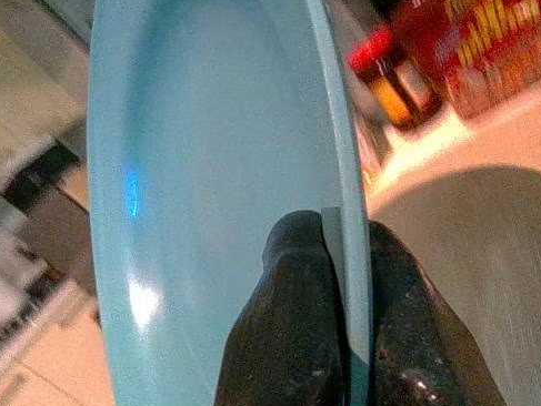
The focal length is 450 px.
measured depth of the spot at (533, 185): 281 mm
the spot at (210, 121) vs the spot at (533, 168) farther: The spot at (533, 168)
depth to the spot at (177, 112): 177 mm
